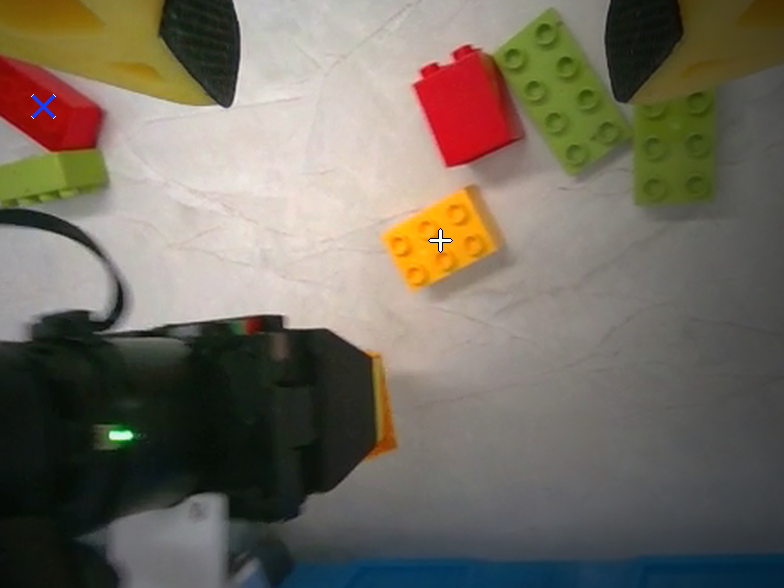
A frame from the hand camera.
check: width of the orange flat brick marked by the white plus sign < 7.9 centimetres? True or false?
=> True
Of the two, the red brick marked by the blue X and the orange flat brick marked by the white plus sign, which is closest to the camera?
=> The orange flat brick
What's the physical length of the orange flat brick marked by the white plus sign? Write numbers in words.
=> Five centimetres
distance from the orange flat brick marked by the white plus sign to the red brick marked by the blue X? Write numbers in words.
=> Twenty-four centimetres
